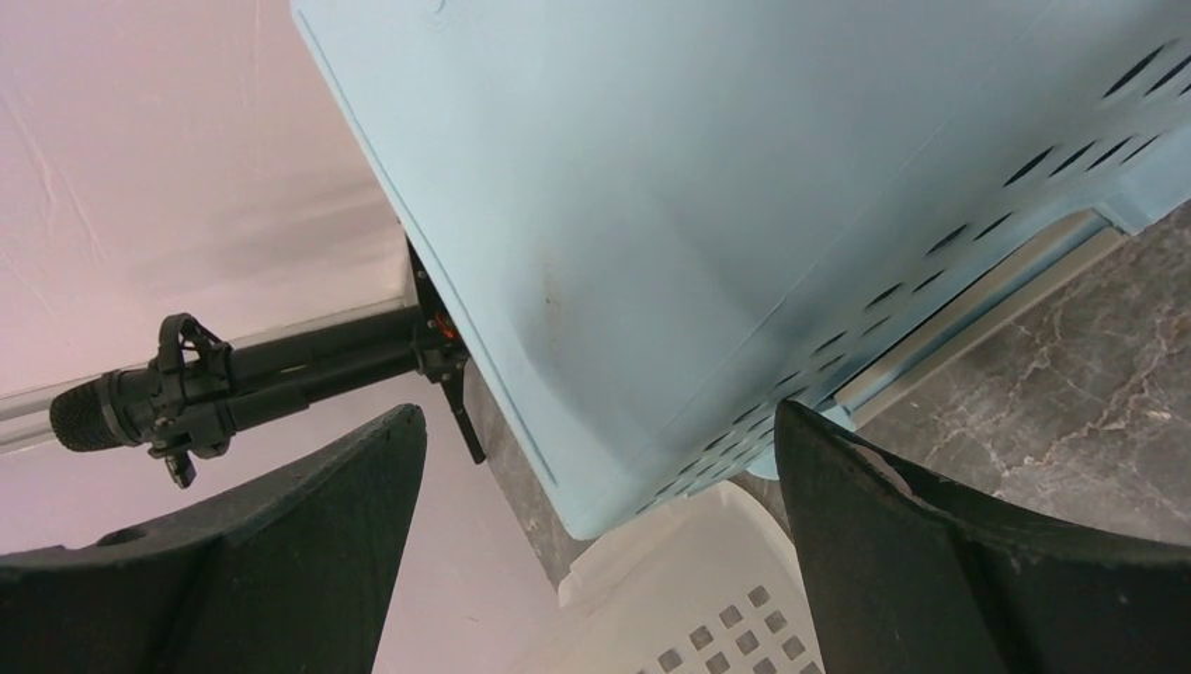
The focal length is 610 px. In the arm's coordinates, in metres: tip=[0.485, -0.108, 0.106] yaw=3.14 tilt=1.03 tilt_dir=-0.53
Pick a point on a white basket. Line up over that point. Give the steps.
White basket: pixel (680, 593)
Where the gripper would land: (816, 331)
Error right in the picture ≈ -0.014 m
Error up in the picture ≈ -0.103 m
Picture right, in the arm's axes = (cos(yaw), sin(yaw)) = (cos(3.14), sin(3.14)) = (-1.000, 0.002)
Picture up, in the arm's axes = (-sin(yaw), cos(yaw)) = (-0.002, -1.000)
Move = error right × picture right + error up × picture up = -0.014 × (-1.000, 0.002) + (-0.103) × (-0.002, -1.000) = (0.014, 0.103) m
Goal = tip + move = (0.485, -0.108) + (0.014, 0.103) = (0.499, -0.005) m
Distance to move = √(0.014² + 0.103²) = 0.104 m
Already lined up (within 0.02 m)? 0.104 ≥ 0.02, so no
